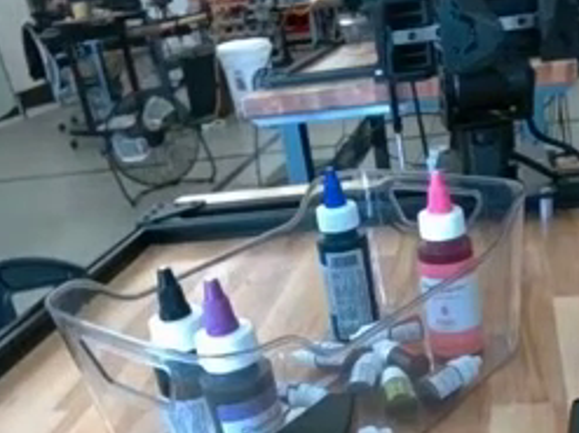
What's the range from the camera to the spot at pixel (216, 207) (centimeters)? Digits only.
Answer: 89.0
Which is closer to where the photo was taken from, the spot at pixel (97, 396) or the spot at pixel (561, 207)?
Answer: spot at pixel (97, 396)
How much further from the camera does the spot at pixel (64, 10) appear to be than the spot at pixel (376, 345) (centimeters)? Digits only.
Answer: 358.8
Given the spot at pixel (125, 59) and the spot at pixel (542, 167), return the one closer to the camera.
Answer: spot at pixel (542, 167)
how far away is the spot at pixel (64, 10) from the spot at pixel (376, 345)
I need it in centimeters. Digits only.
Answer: 389.7
